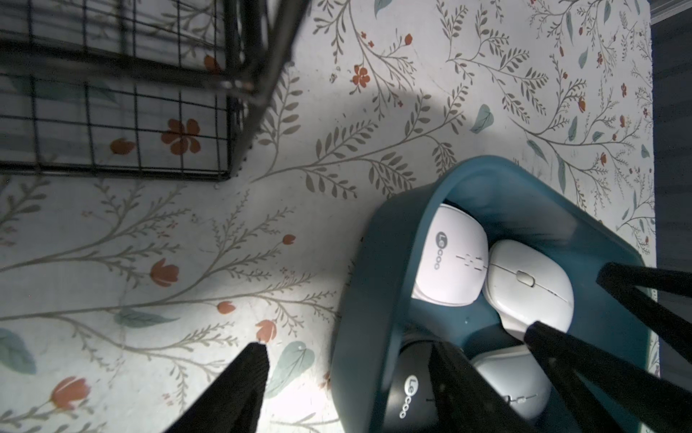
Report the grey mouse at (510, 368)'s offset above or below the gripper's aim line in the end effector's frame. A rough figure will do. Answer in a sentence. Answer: The up/down move of the end effector in its own frame that lines it up with the grey mouse at (510, 368) is 77 mm down.
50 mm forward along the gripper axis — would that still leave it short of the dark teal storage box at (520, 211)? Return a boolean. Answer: true
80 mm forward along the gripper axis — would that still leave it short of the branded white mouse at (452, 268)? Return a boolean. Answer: false
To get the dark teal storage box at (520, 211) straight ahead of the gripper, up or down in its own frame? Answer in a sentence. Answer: In the end effector's frame, pointing straight at the dark teal storage box at (520, 211) requires the gripper to move up.
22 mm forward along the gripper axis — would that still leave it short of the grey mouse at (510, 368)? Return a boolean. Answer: true
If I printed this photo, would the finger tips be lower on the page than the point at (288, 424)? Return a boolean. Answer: False.
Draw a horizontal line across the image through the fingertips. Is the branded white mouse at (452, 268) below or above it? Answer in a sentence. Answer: The branded white mouse at (452, 268) appears above the fingertips in the image.
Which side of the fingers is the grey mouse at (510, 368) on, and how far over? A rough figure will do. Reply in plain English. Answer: 116 mm right to line up with the grey mouse at (510, 368).
